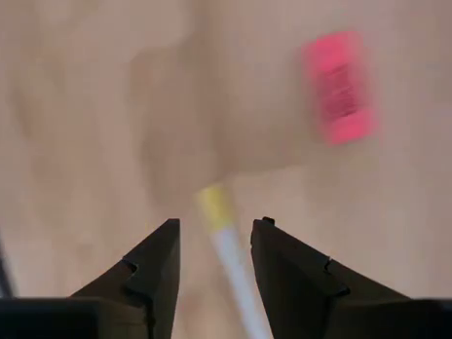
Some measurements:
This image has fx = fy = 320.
Sweeping the pale pencil located at (228,255) closer to the pink eraser located at (338,87): fingers go on which side of the pale pencil located at (228,255), right or left, in the camera view?
(A) left (B) right
A
If the pink eraser located at (338,87) should be pushed toward the pale pencil located at (228,255), do the fingers go on its left or right side in the camera image?
(A) left (B) right
B
A curtain is lowered over the photo from its top edge. Which of the pink eraser located at (338,87) or the pale pencil located at (228,255) gets covered first?
(A) the pale pencil (B) the pink eraser
B
